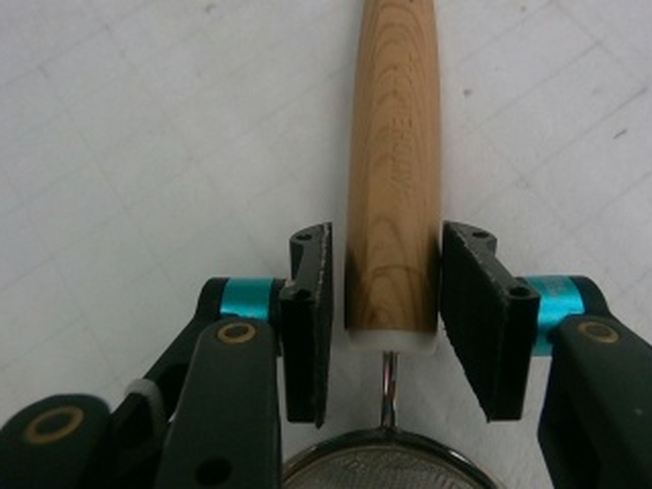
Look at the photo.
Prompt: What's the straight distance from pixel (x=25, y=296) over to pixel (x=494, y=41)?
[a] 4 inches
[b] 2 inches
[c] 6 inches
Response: c

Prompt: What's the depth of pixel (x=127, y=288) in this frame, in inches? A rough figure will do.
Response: 5 inches

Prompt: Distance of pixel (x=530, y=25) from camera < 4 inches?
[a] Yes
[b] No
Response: b

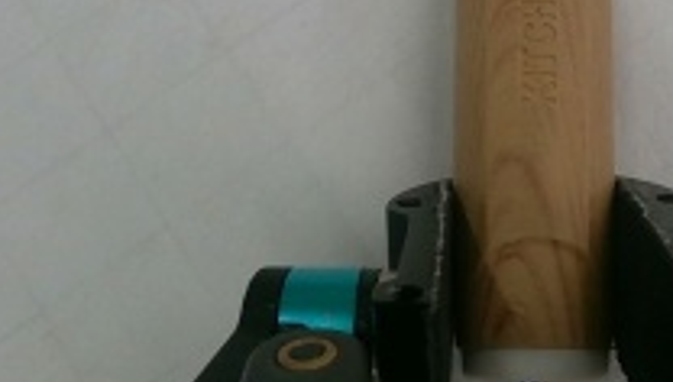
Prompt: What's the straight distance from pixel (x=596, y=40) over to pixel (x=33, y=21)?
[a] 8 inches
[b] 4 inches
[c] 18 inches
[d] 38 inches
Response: b

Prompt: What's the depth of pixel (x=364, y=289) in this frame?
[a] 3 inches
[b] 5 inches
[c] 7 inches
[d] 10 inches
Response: a

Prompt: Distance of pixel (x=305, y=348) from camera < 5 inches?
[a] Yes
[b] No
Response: a

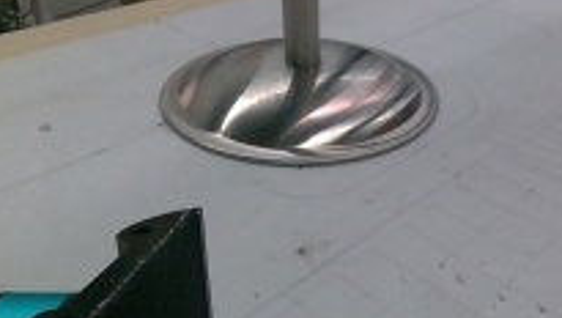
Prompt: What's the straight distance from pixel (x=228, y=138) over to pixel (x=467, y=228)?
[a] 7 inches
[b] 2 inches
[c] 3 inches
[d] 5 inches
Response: d

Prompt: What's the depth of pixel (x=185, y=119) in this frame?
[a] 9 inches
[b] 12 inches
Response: b

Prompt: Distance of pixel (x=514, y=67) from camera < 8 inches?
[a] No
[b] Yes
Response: a

